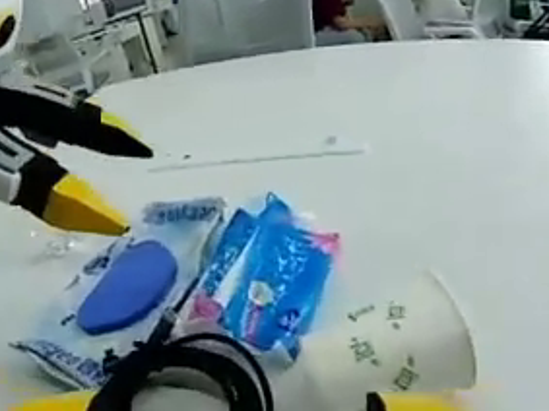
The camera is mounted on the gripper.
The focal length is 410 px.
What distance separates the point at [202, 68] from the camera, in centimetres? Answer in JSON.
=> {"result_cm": 105.9}
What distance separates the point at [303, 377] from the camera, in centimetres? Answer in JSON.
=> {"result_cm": 25.5}
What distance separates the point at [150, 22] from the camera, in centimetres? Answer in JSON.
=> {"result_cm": 363.6}
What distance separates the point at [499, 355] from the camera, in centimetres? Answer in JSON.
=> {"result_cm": 23.6}
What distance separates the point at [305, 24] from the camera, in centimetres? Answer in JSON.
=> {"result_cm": 108.2}
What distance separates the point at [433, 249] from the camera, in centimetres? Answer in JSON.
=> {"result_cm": 33.6}
